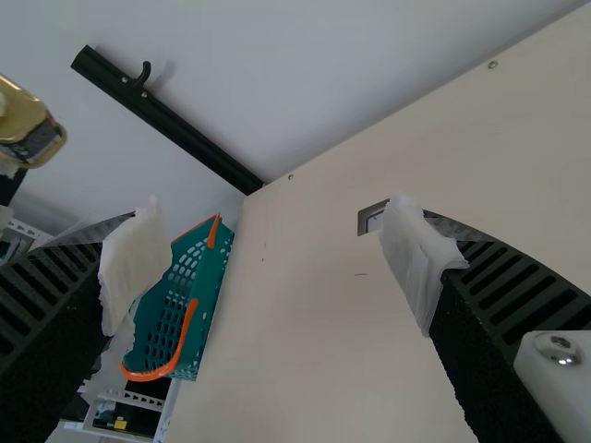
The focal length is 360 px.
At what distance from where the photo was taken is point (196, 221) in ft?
3.796

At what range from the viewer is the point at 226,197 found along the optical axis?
1035 millimetres

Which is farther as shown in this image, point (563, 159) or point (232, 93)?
point (232, 93)

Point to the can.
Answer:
(32, 128)

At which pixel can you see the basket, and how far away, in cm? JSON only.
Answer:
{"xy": [203, 296], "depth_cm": 76.3}

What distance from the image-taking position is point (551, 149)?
0.426m

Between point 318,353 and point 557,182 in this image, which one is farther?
point 318,353

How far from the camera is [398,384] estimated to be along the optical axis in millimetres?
416

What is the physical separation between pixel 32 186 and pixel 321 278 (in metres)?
1.068

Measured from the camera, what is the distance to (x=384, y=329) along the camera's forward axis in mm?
464

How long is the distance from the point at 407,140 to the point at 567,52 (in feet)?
0.772

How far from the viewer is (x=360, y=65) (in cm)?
66.4

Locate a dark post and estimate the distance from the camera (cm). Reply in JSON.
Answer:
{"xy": [166, 121], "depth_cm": 80.8}

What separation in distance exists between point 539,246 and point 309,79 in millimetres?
499

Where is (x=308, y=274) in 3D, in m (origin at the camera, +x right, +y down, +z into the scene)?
(0.021, 0.091, 0.621)

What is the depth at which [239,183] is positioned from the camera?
0.923 m

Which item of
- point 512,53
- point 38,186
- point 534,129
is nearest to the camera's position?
point 534,129

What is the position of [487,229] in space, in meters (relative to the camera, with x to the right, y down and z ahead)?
(0.231, 0.010, 0.436)

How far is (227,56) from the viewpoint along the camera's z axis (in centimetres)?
69.3

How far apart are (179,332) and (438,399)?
71.5 centimetres
